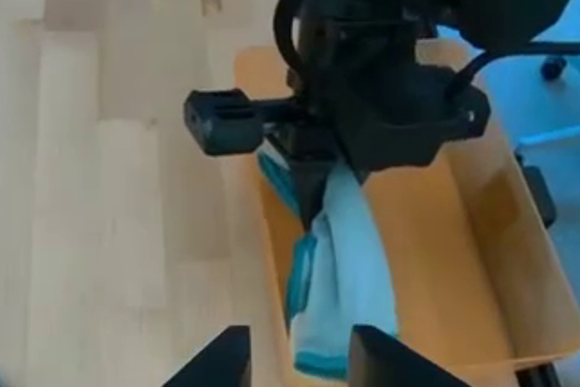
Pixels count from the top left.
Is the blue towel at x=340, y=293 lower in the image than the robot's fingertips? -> No.
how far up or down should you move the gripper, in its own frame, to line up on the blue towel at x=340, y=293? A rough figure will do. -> 3 inches down.
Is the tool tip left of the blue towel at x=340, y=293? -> Yes
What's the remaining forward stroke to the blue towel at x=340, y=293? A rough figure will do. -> Roughly 8 inches.
